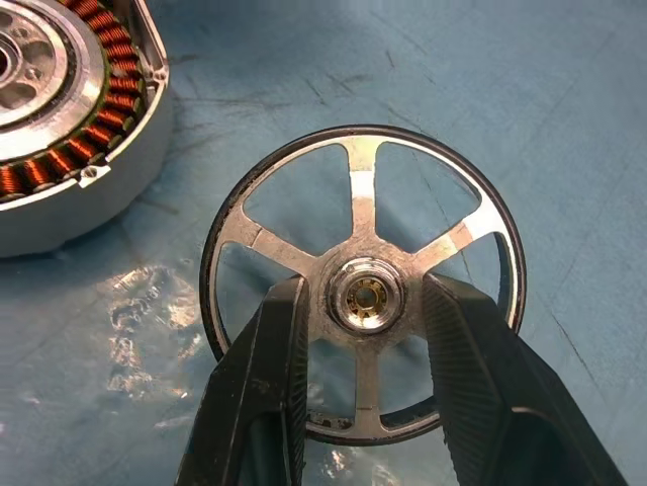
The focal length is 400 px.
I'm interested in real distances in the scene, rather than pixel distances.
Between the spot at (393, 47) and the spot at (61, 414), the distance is 8in.
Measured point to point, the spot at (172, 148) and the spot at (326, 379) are 4in apart.
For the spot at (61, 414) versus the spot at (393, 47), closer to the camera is the spot at (61, 414).
